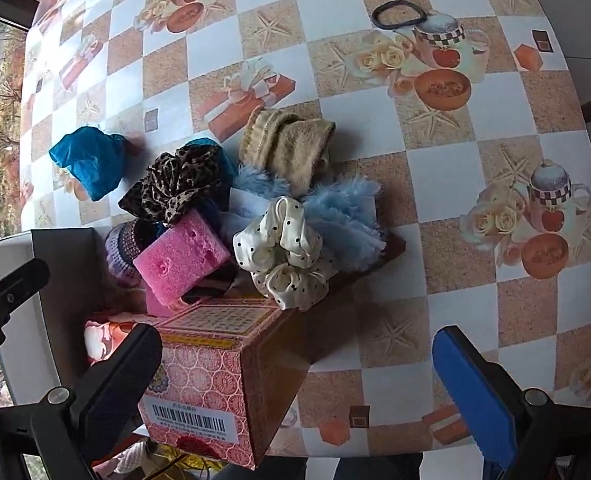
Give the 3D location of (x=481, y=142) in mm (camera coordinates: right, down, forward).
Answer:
(161, -84, 241)

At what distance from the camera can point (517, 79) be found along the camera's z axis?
0.736 ft

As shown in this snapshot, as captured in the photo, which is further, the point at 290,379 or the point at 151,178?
the point at 151,178

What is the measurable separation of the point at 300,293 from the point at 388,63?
21.5 cm

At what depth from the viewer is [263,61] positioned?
28.7 cm

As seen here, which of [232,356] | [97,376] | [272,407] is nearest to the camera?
[97,376]

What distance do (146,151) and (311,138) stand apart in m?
0.20

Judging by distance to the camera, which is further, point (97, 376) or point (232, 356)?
point (232, 356)

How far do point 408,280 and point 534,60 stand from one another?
252 millimetres

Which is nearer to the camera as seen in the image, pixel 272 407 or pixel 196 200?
pixel 272 407

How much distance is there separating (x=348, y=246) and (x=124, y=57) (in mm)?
365

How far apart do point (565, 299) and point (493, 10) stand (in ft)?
0.95

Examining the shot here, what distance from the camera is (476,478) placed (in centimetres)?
79.1

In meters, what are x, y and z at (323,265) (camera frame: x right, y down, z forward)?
(0.021, 0.019, 0.249)

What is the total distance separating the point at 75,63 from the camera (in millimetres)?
357

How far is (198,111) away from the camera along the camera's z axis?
0.31 metres

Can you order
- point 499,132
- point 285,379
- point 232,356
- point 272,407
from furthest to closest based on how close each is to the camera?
point 499,132 → point 285,379 → point 272,407 → point 232,356

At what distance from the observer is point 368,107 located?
0.872ft

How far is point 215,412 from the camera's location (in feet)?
0.50

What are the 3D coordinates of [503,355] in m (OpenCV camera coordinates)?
(0.194, 0.109, 0.246)

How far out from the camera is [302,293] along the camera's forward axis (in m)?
0.23

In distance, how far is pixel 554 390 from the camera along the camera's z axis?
8.92 inches

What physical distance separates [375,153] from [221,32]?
214 mm
